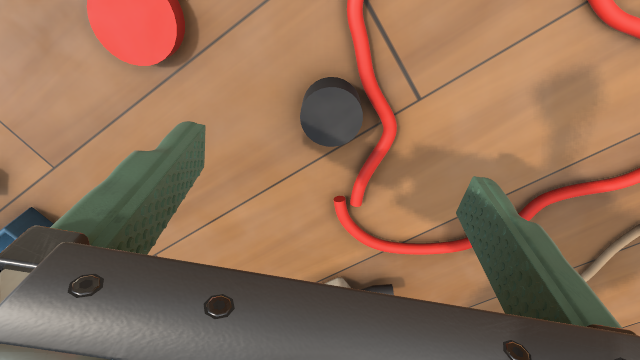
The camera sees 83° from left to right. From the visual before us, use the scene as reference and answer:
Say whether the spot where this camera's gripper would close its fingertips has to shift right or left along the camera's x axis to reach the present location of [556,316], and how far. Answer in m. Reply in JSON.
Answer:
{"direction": "right", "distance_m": 0.053}

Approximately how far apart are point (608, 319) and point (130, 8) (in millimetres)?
222

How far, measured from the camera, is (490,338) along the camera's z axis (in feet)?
0.206

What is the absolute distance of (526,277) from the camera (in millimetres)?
106

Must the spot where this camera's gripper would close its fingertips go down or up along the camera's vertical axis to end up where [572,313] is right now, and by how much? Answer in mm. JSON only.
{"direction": "down", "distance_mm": 37}

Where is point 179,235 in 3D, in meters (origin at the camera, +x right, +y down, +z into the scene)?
(-0.103, 0.041, 0.266)

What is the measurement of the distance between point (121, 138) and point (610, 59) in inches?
11.25

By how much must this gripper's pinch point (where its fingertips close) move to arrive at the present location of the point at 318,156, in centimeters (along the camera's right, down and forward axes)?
(-0.8, -1.1, 7.7)

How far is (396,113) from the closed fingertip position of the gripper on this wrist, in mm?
80

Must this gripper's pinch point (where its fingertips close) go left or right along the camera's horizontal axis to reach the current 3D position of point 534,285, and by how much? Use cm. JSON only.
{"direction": "right", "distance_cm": 5.3}

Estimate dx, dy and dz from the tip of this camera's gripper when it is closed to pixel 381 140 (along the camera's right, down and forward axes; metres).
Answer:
(0.029, -0.020, 0.064)

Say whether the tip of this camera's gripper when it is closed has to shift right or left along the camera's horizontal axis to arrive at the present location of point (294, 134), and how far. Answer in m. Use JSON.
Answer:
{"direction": "left", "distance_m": 0.023}

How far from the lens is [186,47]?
0.198 m

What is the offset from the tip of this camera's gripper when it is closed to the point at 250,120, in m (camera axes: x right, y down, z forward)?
(-0.050, -0.032, 0.066)

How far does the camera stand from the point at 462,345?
0.198 feet

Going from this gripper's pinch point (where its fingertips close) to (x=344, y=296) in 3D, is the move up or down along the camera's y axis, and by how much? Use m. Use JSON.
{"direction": "down", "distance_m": 0.025}

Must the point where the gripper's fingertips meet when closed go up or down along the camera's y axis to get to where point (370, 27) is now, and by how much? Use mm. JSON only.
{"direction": "up", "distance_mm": 76}

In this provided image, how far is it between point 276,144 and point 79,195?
5.72 inches

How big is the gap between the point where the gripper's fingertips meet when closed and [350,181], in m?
0.087

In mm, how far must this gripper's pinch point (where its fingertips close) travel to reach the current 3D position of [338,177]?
85
